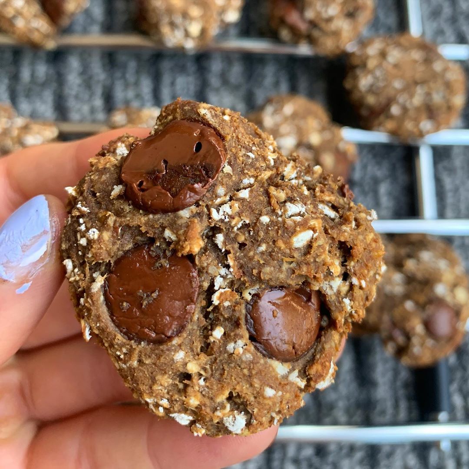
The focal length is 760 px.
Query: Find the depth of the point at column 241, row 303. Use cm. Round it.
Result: Around 16 cm.
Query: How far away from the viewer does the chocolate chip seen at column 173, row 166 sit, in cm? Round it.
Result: Around 15 cm.
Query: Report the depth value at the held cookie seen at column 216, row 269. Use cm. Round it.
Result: Around 16 cm.
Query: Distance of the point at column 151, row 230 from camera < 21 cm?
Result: Yes.
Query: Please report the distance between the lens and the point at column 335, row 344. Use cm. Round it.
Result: Around 16 cm.
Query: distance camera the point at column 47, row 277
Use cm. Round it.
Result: Around 16 cm.
